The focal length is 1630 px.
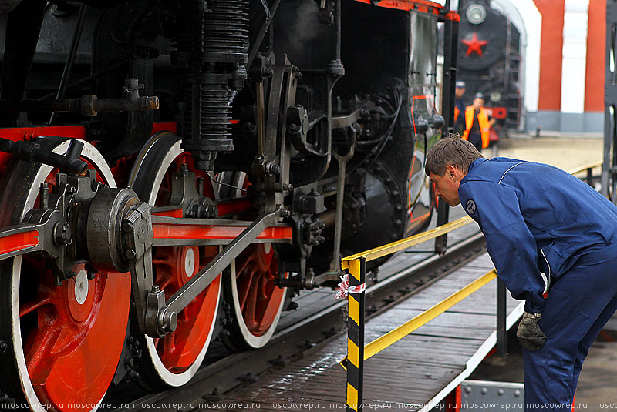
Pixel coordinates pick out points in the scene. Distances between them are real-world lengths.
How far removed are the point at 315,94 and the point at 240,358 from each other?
5.24 ft

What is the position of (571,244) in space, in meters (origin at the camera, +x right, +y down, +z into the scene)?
(0.98, 0.14, 6.08)

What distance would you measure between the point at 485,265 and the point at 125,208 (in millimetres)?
10980

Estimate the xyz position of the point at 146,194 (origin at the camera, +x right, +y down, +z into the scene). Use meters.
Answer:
(-0.76, -0.05, 7.62)

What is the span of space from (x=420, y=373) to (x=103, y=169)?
10.2 feet

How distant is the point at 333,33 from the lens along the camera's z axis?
9141 mm

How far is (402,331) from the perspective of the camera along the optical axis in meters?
8.34

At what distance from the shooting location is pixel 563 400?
6.18 m

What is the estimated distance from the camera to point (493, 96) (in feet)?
165

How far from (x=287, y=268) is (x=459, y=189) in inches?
147

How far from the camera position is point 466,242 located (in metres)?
19.2

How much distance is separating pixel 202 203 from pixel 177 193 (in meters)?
0.20

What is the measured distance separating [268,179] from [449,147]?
230 cm

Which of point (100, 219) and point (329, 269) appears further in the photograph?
point (329, 269)

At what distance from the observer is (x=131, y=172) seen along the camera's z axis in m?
7.55

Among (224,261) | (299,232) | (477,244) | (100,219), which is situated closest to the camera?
(100,219)

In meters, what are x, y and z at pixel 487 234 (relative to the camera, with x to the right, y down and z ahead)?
(0.64, 0.10, 5.88)

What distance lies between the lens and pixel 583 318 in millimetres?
6184

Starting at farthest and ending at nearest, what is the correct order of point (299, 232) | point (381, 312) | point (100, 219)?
point (381, 312)
point (299, 232)
point (100, 219)

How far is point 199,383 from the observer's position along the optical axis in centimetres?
873

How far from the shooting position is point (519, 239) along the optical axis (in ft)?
19.0

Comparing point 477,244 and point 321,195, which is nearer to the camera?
point 321,195

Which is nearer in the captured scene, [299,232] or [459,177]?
[459,177]
